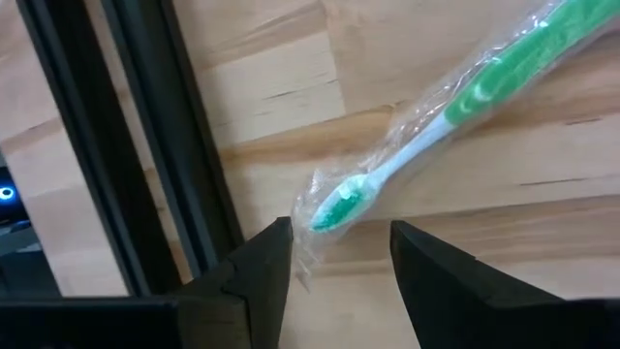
* **lateral gap to the toothbrush:** 6.5cm to the right
